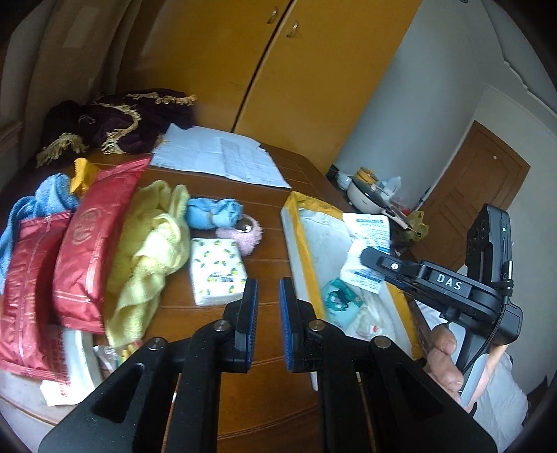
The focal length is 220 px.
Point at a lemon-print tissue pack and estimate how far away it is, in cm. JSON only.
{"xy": [216, 272], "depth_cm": 20.5}
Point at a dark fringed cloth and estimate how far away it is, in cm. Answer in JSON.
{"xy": [115, 122], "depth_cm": 29.9}
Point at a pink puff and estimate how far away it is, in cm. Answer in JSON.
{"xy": [244, 233], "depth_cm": 26.4}
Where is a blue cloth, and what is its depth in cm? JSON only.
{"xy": [212, 213], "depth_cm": 24.8}
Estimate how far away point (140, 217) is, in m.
0.19
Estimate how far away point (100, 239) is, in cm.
13.3
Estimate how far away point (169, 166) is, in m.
0.35
